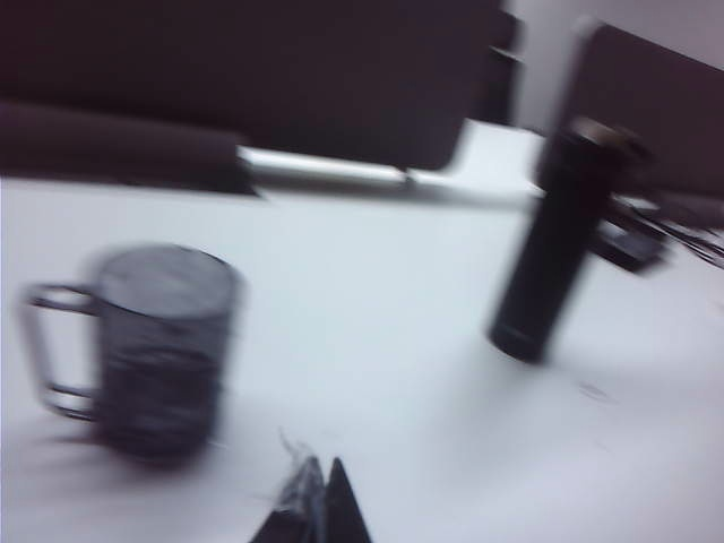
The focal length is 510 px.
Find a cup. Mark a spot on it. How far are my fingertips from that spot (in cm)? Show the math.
Where the fingertips would meet: pixel (321, 478), depth ≈ 9.5 cm
Cup: pixel (162, 300), depth ≈ 31.6 cm
Ahead = object depth - fingertip depth = 31.6 - 9.5 = 22.1 cm
Right of the fingertips ≈ -11.9 cm
Down from the fingertips ≈ -2.1 cm
Distance = √(ahead² + right² + down²) = √(22.1² + (-11.9)² + (-2.1)²) = 25.2 cm
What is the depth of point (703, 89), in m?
1.110
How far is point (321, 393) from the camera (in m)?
0.371
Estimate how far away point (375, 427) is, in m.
0.355
